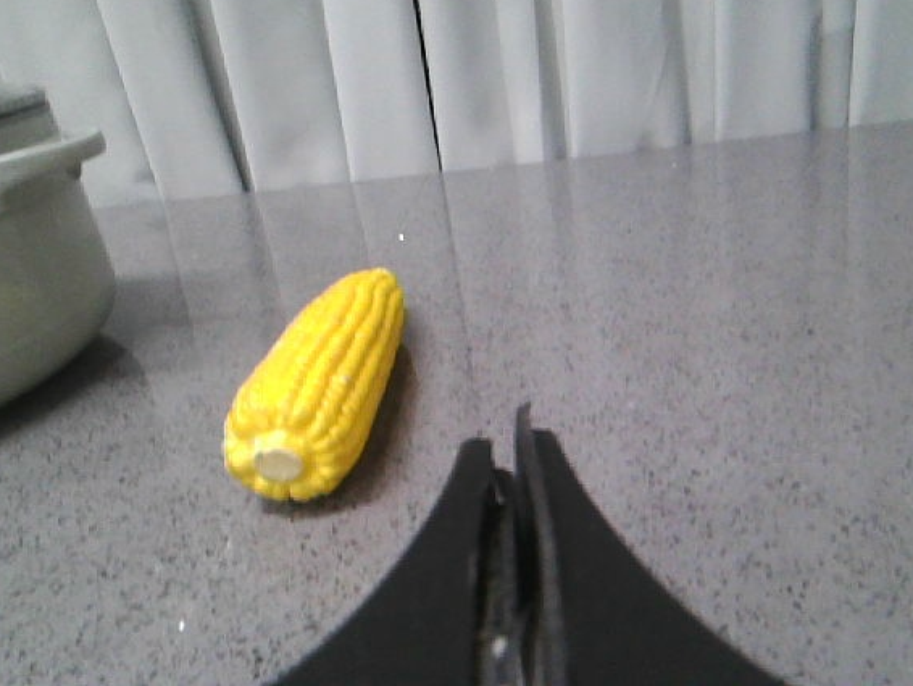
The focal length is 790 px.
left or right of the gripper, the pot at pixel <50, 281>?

left

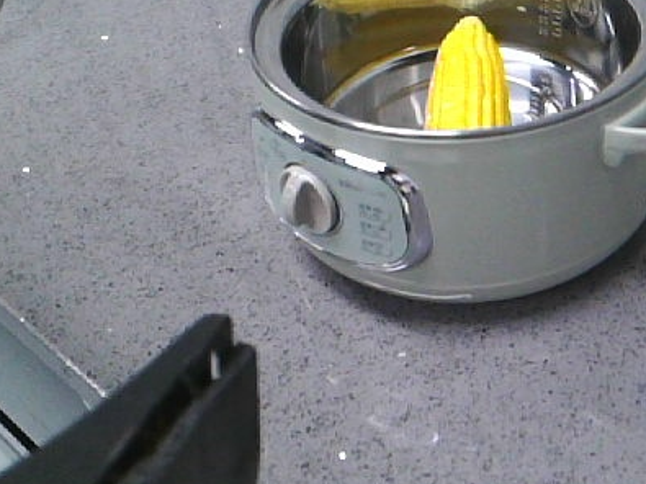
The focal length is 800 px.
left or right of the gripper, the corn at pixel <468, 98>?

right

